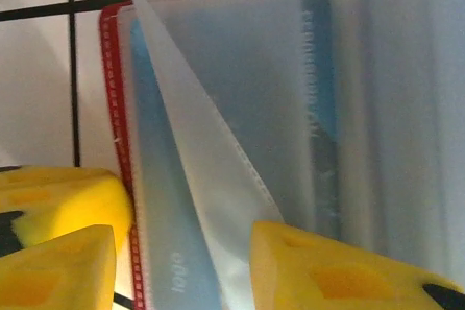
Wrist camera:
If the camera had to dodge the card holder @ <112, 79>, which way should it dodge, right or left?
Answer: right
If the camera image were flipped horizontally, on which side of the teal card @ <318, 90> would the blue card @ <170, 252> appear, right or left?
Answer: right
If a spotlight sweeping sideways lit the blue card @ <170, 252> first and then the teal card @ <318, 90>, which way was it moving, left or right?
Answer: right
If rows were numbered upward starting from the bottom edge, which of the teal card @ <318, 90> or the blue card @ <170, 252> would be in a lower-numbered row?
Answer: the blue card
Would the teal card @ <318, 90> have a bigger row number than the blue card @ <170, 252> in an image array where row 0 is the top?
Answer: no
